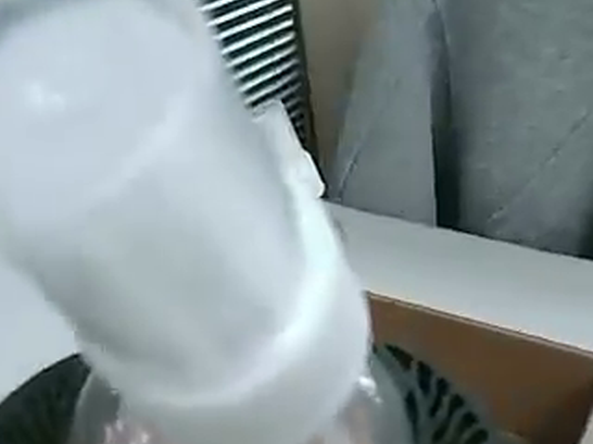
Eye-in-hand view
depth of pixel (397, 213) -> It's roughly 534 mm from the lens.
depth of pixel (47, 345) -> It's roughly 432 mm from the lens.
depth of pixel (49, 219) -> It's roughly 73 mm from the lens.
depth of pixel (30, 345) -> It's roughly 433 mm from the lens.
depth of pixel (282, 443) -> It's roughly 101 mm from the lens.
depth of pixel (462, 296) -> It's roughly 449 mm from the lens.
